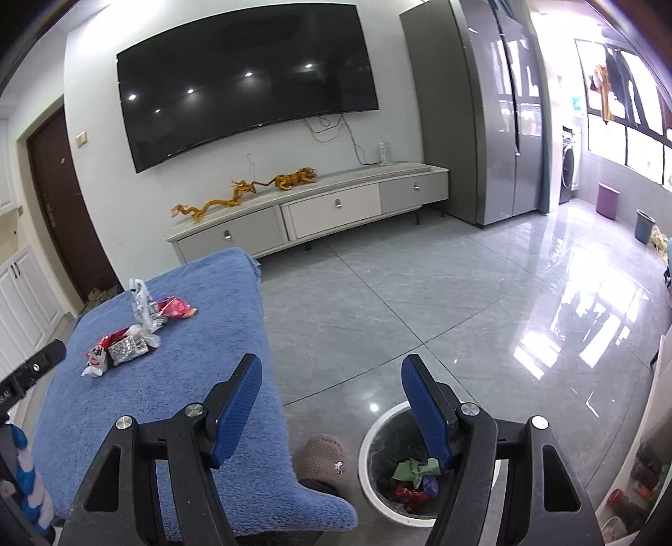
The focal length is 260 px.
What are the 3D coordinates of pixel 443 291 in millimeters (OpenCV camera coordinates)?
(509, -7, 1096)

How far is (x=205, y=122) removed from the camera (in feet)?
3.570

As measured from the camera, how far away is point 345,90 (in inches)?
49.24

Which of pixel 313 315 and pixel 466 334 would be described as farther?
pixel 313 315

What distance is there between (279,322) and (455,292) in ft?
2.616

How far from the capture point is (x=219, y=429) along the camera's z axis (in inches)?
2.70

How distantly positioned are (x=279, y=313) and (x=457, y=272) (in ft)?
2.927

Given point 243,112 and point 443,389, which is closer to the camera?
point 443,389

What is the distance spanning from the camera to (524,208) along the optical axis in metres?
1.575

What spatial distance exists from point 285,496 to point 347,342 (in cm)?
78.4

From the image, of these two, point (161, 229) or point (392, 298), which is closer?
point (392, 298)

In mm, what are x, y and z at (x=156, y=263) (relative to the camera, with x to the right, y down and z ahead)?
(-1158, -194, 1427)

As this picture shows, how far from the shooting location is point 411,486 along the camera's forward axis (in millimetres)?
421

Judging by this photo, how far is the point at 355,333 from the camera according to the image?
98.0 cm

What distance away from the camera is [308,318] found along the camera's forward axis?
3.605 ft

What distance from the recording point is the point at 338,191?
1.384 meters

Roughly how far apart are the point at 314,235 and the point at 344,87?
0.993 m

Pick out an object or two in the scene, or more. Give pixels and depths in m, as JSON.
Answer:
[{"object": "blue fleece cloth", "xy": [168, 387], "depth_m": 0.290}, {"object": "white round bin", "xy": [374, 436], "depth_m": 0.395}]
